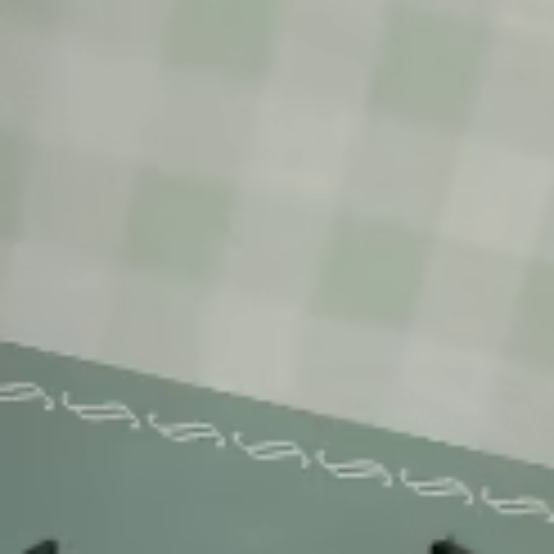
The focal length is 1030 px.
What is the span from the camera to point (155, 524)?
1.376 ft

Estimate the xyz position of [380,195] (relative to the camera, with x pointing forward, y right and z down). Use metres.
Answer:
(0.415, 0.041, -0.032)

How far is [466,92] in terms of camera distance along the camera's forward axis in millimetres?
413

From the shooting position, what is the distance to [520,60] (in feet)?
1.35

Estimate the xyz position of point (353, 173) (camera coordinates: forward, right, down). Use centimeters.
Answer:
(41.3, 3.0, -4.0)

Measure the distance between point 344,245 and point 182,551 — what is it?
0.470 ft

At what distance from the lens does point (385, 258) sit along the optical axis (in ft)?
1.37

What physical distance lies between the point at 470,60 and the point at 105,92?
0.14 meters

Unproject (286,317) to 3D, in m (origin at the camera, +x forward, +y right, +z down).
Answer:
(0.417, 0.004, 0.016)

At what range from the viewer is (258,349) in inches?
16.43

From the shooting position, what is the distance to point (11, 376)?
1.344 feet

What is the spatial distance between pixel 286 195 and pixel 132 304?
7.4 cm

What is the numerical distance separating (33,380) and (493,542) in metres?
0.20

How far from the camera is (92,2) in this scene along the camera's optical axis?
1.295 ft

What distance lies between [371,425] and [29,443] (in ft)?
0.46

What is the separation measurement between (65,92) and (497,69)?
0.547 feet

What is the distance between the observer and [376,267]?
418 mm

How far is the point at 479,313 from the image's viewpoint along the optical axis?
423 millimetres
